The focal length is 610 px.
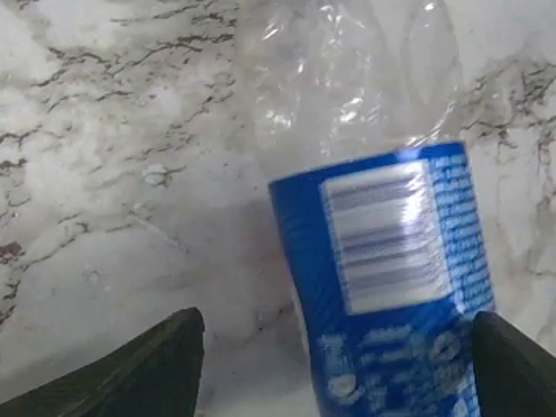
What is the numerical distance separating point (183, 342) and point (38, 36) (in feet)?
0.316

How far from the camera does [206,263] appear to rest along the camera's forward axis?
0.648 ft

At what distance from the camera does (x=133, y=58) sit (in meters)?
0.190

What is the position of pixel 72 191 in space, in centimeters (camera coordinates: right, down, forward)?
(-5.6, -0.4, 17.9)

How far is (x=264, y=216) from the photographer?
0.210m

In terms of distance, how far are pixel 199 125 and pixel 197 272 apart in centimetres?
4.6

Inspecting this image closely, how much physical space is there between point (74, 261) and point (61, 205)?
16 millimetres

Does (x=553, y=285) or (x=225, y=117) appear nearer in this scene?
(x=225, y=117)

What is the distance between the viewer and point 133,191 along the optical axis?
187mm

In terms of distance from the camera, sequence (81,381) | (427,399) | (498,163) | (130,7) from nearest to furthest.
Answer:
(81,381), (427,399), (130,7), (498,163)

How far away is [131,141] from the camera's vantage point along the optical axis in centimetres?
18.8

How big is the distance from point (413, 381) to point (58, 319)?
0.097 m

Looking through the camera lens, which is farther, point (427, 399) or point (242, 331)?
point (242, 331)

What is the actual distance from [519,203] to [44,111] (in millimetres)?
209

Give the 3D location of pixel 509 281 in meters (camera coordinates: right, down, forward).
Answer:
(0.109, 0.034, 0.276)

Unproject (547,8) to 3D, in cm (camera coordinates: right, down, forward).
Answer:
(13.8, -10.4, 30.5)

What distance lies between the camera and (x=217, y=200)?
20.1 cm

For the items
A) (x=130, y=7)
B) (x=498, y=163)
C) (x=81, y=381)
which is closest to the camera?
(x=81, y=381)

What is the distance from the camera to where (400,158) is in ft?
0.468

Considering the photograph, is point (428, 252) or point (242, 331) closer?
point (428, 252)

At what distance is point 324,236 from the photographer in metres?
0.147

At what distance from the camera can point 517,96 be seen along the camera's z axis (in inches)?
11.34
